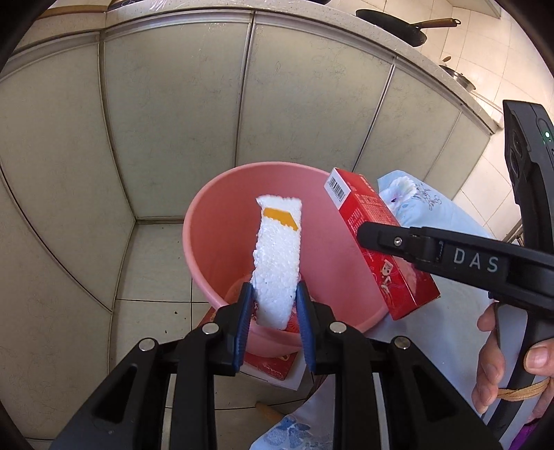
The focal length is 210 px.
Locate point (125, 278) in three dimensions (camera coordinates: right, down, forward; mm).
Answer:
(-507, 146, 582)

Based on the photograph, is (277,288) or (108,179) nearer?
(277,288)

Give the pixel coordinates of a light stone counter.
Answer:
(310, 10)

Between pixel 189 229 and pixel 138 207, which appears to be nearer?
pixel 189 229

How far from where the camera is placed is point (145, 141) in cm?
47.9

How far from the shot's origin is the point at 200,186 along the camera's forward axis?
2.110ft

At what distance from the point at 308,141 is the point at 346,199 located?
484mm

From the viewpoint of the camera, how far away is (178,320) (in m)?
0.548

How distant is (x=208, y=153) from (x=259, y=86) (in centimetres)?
24.0

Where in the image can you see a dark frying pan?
[398, 25]

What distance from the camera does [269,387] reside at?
1.574ft

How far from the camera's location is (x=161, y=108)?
0.420 meters

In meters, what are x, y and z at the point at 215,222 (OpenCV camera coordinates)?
(-0.068, -0.014, 0.234)

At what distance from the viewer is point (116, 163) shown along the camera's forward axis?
1.633 feet

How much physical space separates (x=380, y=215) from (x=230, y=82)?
0.479m

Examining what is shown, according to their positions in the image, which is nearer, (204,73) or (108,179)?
(204,73)

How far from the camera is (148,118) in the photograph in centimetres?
42.8

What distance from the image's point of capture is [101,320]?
15.38 inches

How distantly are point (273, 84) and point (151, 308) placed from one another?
0.718m
